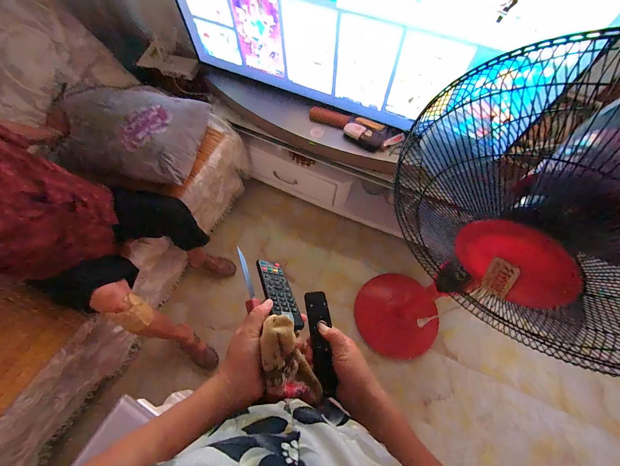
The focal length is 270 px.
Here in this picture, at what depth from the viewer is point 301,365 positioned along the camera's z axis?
36.3 centimetres

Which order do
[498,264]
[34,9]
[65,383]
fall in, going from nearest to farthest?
[498,264], [65,383], [34,9]

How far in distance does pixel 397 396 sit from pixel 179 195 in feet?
4.21

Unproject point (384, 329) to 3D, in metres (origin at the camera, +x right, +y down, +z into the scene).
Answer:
(0.362, 0.471, 1.301)

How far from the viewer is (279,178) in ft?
4.63

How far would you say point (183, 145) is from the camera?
1.07 meters

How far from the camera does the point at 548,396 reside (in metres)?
1.28

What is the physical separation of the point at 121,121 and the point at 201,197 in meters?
0.39

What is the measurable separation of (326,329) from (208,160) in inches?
39.02

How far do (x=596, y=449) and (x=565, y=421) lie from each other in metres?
0.14

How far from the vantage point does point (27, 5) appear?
3.373ft

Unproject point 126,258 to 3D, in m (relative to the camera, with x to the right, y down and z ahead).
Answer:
(-0.668, 0.092, 0.970)

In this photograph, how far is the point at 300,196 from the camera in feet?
4.72

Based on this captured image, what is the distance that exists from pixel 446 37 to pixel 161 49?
4.518ft

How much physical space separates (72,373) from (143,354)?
33.6cm

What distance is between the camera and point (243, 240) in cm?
138.9

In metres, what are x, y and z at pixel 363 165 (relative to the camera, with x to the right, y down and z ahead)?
(0.263, -0.328, 1.301)

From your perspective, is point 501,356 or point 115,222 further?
point 501,356

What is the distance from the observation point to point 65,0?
1140 millimetres

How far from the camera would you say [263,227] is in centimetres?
143.1

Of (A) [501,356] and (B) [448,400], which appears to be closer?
(B) [448,400]

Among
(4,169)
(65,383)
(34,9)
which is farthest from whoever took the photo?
(34,9)
